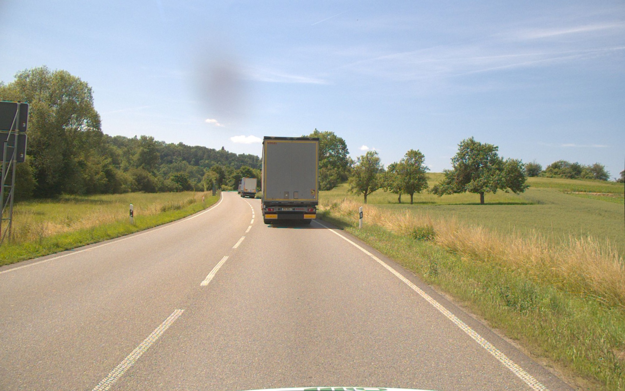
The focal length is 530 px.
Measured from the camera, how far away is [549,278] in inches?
338

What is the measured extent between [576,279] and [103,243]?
12.8m

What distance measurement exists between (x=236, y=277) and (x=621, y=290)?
6165mm

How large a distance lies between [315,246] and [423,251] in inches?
132

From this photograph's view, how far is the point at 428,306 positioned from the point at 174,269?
548 centimetres

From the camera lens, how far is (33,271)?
1008 centimetres

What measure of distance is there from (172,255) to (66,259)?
2333 millimetres

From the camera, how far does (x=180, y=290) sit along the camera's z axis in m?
8.32

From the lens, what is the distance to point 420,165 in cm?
6099

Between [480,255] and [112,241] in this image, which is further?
[112,241]

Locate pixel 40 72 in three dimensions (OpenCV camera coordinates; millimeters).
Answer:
(-31222, -12873, 59237)

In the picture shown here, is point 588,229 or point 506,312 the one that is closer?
point 506,312

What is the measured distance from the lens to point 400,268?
1104cm

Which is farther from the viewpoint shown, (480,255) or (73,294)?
(480,255)

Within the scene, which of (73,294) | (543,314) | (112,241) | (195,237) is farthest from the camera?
(195,237)

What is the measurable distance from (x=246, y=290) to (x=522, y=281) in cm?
434

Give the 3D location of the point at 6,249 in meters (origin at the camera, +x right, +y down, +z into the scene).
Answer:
(-7.44, 1.29, 12.56)

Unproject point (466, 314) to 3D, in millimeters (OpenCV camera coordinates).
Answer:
(1928, 1503, 6807)

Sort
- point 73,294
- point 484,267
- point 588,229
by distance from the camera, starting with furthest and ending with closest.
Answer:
point 588,229 → point 484,267 → point 73,294

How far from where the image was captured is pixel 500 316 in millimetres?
6834

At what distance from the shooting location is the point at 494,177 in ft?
185

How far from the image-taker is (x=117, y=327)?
5966 mm

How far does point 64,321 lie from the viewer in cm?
625
